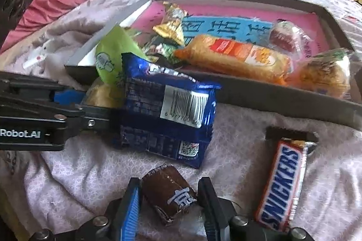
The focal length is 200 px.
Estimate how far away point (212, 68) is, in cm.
16.0
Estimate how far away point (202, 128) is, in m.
0.12
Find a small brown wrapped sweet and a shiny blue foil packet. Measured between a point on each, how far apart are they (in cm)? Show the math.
Small brown wrapped sweet: pixel (170, 195), depth ≈ 9.8 cm
Shiny blue foil packet: pixel (165, 116), depth ≈ 12.1 cm
Difference across the image ≈ 4.2 cm
Depth difference = 12.1 - 9.8 = 2.3 cm
Total distance = √(difference across the image² + depth difference²) = √(4.2² + 2.3²) = 4.8 cm
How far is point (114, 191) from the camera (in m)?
0.13
